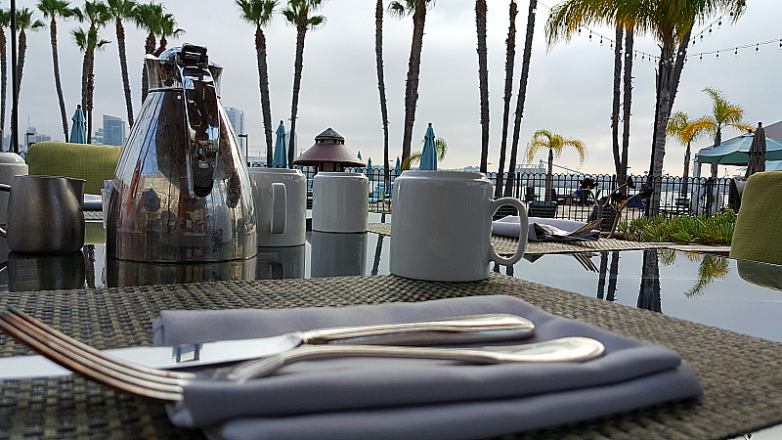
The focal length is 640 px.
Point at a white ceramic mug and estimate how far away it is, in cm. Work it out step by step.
Position in the image: (447, 226)
Endpoints: (391, 221), (526, 233)
Size in the image = √((526 - 391)² + (233 - 221)²) = 136 px
Physical size ≈ 12.6 cm
Depth = focal length × physical size / size in the image = 640 × 12.6 / 136 = 59.3 cm
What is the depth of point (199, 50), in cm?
61.2
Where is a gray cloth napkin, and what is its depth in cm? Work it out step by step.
Position in the image: (543, 229)
Endpoints: (492, 226), (599, 234)
Size in the image = √((599 - 492)² + (234 - 226)²) = 107 px
Physical size ≈ 16.0 cm
Depth = focal length × physical size / size in the image = 640 × 16.0 / 107 = 95.7 cm
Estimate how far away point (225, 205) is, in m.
0.631
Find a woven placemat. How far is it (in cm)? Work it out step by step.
Position in the image: (543, 246)
Endpoints: (367, 229), (660, 246)
Size in the image = √((660 - 367)² + (246 - 229)²) = 293 px
Physical size ≈ 40.7 cm
Depth = focal length × physical size / size in the image = 640 × 40.7 / 293 = 88.9 cm
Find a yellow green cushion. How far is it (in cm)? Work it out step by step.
Position in the image: (74, 162)
Endpoints: (26, 156), (115, 166)
Size in the image = √((115 - 26)² + (166 - 156)²) = 90 px
Physical size ≈ 23.6 cm
Depth = focal length × physical size / size in the image = 640 × 23.6 / 90 = 167.8 cm
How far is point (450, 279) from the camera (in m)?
0.588
